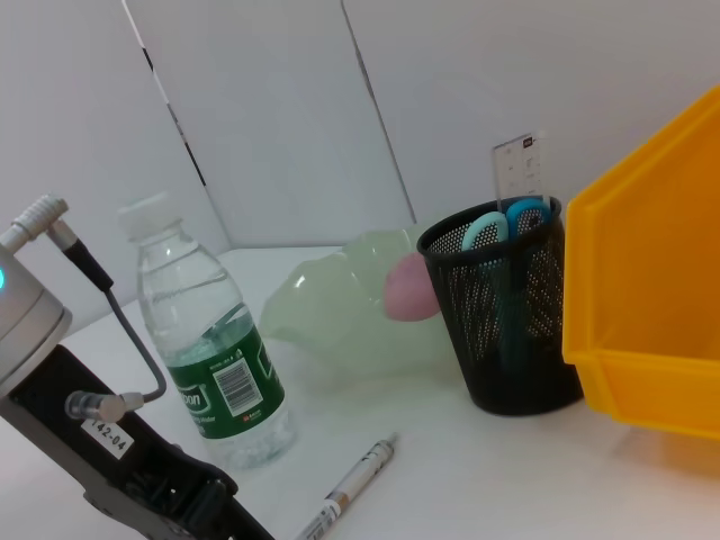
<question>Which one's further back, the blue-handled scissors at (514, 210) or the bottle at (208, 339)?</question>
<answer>the bottle</answer>
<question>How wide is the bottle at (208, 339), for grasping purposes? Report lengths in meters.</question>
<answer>0.058 meters</answer>
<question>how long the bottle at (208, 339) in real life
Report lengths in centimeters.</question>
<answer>17.5 centimeters</answer>
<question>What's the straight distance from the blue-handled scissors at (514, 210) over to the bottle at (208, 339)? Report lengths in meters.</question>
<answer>0.191 meters</answer>
